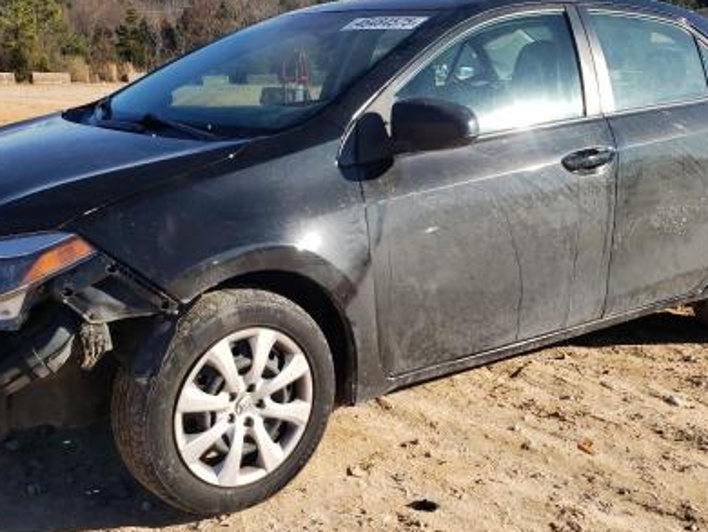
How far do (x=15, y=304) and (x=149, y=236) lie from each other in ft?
1.49

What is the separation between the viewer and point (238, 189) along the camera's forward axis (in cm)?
311

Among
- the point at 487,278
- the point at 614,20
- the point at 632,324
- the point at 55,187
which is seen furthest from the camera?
the point at 632,324

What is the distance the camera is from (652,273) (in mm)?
4360

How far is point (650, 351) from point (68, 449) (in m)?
2.95

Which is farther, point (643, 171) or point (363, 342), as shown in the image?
point (643, 171)

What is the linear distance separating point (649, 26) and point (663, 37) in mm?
111

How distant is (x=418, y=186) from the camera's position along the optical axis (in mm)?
3471

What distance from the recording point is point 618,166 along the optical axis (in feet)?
13.4

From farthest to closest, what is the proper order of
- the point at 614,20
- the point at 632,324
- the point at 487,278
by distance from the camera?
the point at 632,324 → the point at 614,20 → the point at 487,278

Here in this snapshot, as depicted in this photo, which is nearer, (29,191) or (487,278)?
(29,191)

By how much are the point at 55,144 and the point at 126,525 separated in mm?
1475

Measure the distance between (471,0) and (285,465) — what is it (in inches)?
81.2

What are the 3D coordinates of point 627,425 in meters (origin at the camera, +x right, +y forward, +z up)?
(1.14, 4.01, -0.67)

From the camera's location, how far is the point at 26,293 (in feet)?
9.05

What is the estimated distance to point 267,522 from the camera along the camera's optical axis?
3186 mm

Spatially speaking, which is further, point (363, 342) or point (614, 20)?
point (614, 20)

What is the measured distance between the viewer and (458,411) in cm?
410

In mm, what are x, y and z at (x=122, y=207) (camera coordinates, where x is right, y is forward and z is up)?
(-731, 2946, 183)

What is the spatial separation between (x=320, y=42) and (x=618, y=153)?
1.36 m

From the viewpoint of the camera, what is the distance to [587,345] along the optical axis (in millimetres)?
4973

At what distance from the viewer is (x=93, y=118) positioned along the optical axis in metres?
4.17

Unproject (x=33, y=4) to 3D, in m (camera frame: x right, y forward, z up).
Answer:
(-12.06, 35.07, 9.84)
